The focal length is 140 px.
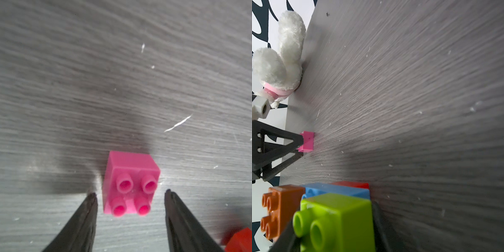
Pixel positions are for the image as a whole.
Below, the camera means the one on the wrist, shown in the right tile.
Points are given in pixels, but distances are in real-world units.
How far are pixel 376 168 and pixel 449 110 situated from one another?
0.06 metres

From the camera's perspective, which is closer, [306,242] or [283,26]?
[306,242]

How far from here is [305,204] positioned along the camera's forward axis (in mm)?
64

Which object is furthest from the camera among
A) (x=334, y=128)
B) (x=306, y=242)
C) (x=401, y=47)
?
(x=334, y=128)

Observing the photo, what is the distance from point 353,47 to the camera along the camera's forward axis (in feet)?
0.55

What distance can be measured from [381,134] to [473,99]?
0.187 ft

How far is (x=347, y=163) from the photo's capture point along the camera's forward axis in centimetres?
14.2

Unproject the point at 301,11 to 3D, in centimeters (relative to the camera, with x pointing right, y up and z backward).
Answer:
(-25.4, 35.8, -42.5)

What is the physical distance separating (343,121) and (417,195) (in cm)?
10.5

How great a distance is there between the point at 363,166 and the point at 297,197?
57 mm

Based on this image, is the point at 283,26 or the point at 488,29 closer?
the point at 488,29

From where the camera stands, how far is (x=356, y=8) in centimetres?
17.4

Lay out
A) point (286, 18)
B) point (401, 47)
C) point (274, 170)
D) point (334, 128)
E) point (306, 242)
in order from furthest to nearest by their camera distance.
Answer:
1. point (286, 18)
2. point (274, 170)
3. point (334, 128)
4. point (401, 47)
5. point (306, 242)

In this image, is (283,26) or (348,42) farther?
(283,26)

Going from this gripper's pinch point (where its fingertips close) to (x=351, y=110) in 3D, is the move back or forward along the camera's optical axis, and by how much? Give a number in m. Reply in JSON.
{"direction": "forward", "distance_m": 0.057}

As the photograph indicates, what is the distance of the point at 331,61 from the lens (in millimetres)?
219

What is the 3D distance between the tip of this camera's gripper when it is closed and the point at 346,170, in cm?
5.1

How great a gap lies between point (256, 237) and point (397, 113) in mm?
724

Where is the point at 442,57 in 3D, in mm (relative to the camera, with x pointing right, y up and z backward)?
(33, 35, -87)

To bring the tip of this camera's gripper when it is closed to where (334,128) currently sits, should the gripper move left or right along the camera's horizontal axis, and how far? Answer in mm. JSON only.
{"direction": "left", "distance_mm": 34}

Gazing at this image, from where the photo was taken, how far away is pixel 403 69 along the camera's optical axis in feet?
0.35

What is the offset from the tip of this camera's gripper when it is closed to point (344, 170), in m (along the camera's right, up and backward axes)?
(-0.013, 0.008, -0.052)

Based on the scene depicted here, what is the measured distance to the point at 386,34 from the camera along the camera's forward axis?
12.4 centimetres

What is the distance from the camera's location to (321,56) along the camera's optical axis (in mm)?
273

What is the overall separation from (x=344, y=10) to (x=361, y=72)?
0.13m

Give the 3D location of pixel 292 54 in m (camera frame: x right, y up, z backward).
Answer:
(-0.228, 0.181, -0.337)

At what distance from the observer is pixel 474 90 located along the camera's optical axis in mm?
75
